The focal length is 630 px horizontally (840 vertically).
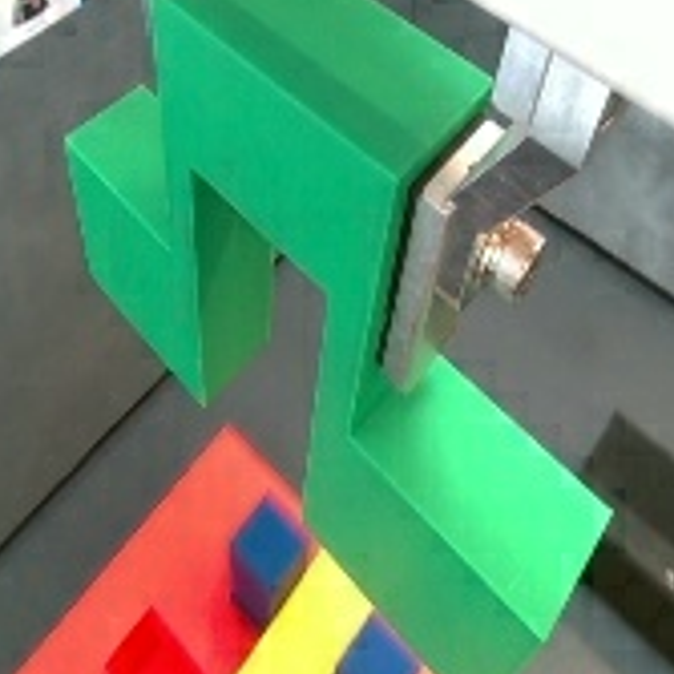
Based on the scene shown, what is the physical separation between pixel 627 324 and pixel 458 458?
0.47 meters

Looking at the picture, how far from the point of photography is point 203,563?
0.36 metres

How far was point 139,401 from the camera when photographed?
47.7cm

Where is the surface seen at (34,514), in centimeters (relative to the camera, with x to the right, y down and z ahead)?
(-21.4, 9.4, 42.2)

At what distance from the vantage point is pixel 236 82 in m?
0.13

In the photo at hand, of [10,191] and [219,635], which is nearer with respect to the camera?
[219,635]

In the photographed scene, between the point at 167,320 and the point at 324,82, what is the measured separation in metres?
0.10

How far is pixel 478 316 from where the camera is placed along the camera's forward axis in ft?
1.82

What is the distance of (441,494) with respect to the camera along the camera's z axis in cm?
14.9

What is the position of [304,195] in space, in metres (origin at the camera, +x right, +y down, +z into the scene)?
(-0.007, -0.021, 0.128)

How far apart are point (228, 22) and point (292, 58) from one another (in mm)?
16

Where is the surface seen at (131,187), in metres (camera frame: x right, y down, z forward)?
(-0.063, -0.034, 0.188)

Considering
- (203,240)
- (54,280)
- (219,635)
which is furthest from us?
(54,280)

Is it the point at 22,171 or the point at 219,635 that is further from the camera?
the point at 22,171

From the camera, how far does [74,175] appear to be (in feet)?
0.66

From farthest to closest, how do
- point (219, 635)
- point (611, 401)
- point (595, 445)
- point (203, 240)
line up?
point (611, 401), point (595, 445), point (219, 635), point (203, 240)

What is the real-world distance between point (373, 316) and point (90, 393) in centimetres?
36.7

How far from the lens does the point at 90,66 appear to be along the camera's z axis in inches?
17.55

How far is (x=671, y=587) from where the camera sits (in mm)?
398

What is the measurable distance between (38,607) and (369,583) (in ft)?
1.01

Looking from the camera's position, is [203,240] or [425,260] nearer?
[425,260]

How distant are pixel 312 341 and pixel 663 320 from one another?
0.990ft

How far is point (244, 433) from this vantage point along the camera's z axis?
18.65 inches
